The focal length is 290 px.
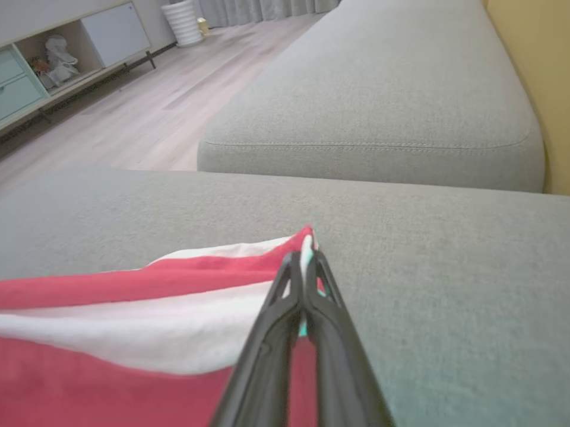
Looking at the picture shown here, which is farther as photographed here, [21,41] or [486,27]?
[21,41]

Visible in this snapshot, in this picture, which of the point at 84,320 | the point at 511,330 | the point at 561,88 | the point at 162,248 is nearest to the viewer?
the point at 511,330

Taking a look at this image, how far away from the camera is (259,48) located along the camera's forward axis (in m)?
2.49

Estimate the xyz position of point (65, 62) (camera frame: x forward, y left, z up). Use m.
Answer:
(2.141, 1.523, 1.049)

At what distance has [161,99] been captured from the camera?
6.418 ft

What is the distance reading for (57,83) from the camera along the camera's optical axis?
6.916 feet

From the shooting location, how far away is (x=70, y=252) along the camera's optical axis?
28.7cm

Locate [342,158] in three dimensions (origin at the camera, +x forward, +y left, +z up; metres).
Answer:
(0.433, -0.084, 0.081)

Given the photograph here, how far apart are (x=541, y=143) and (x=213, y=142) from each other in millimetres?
495

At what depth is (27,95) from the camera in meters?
1.84

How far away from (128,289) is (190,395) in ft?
0.27

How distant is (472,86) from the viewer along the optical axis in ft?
1.46

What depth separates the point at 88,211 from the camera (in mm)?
349

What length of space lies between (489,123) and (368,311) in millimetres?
357

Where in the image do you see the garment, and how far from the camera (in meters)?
(100, 332), 0.161 meters

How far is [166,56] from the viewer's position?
299.6 centimetres

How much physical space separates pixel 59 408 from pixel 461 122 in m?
0.49

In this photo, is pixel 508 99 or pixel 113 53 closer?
pixel 508 99
